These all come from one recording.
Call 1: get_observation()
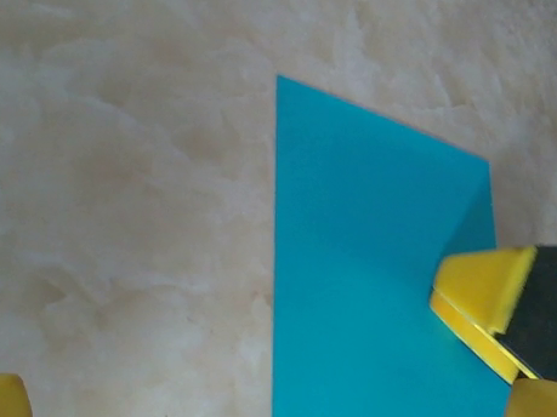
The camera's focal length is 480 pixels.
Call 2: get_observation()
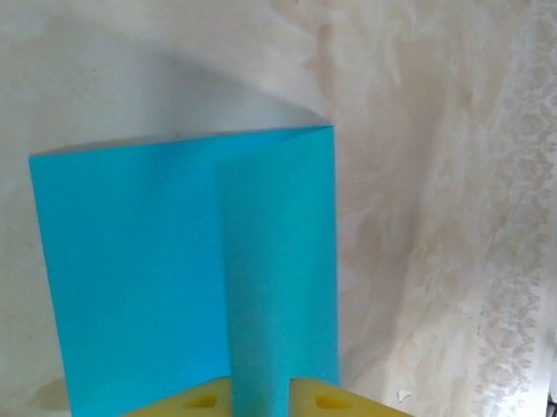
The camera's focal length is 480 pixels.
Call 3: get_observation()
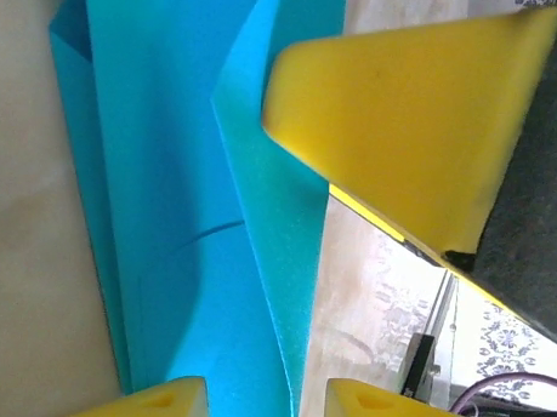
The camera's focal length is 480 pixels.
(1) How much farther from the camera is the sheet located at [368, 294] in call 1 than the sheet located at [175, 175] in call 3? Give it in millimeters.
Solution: 171 millimeters
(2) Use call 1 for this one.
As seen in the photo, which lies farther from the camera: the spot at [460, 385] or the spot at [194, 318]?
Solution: the spot at [460, 385]
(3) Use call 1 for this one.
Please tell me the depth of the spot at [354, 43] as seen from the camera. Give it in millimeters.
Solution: 294 millimeters
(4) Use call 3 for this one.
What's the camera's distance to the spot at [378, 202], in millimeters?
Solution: 69 millimeters
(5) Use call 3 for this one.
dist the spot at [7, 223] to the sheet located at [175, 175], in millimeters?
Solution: 27 millimeters
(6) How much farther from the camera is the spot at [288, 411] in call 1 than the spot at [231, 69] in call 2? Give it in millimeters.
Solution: 86 millimeters
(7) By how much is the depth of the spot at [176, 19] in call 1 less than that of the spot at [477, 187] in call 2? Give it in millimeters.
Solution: 62 millimeters
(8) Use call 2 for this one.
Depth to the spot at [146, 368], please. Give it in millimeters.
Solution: 105 millimeters
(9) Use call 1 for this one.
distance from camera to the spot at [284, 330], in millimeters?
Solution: 215 millimeters
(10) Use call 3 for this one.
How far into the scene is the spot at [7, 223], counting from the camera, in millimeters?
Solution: 65 millimeters
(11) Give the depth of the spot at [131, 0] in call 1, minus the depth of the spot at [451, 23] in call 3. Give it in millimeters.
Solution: 143 millimeters
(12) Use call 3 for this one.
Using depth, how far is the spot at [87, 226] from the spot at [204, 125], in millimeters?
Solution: 26 millimeters
